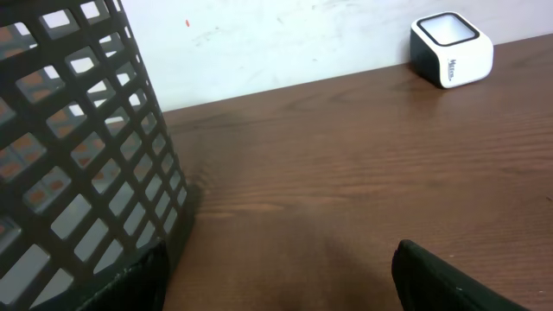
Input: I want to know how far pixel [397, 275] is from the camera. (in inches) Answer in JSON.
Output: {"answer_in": 3.6}
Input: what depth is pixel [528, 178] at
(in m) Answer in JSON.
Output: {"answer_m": 0.283}
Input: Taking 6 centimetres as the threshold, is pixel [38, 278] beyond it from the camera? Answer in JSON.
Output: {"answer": true}
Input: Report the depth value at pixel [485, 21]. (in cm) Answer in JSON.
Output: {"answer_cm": 51.9}
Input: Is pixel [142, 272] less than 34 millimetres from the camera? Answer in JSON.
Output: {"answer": false}
